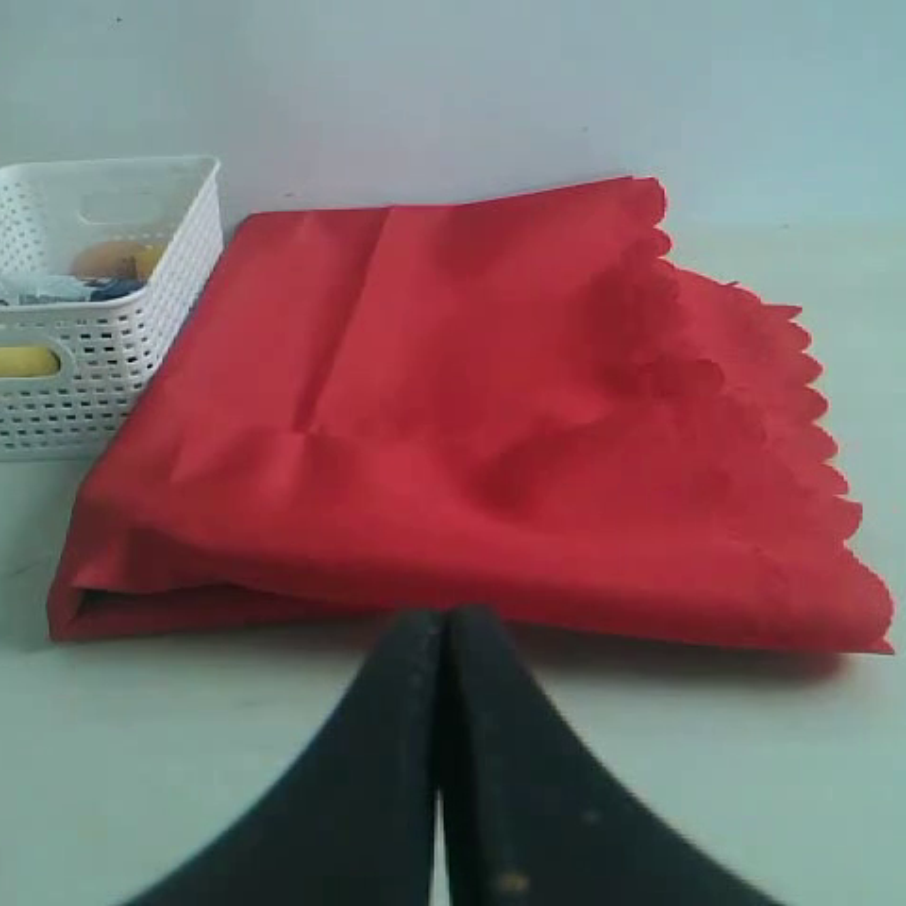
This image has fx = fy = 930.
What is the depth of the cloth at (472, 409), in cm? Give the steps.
Physical size ≈ 33.3 cm
Edges: (138, 404), (817, 416)
Apparent size = √((817 - 138)² + (416 - 404)²) = 679 px
Depth = focal length · physical size / apparent size = 930 · 33.3 / 679 = 45.6 cm
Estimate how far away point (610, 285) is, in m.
0.58
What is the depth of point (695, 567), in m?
0.34
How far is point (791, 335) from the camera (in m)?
0.54
